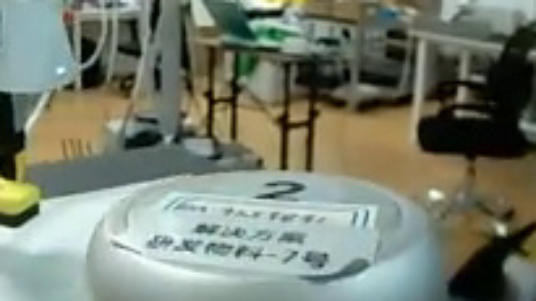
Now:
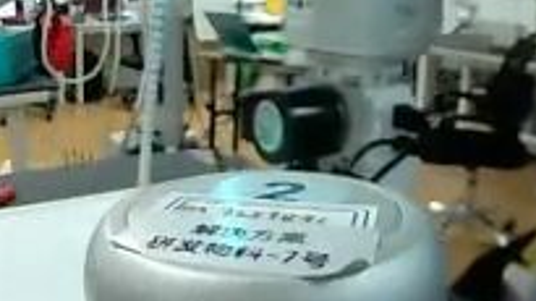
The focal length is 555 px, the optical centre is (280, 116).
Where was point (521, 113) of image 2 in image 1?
[521, 102]
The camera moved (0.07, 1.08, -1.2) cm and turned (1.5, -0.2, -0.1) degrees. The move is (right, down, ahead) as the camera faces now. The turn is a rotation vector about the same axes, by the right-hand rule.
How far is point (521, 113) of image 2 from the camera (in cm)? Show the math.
Same point in image 1: (521, 102)
Lens distortion: too large to triangulate
Estimated depth ≈ 237.0 cm
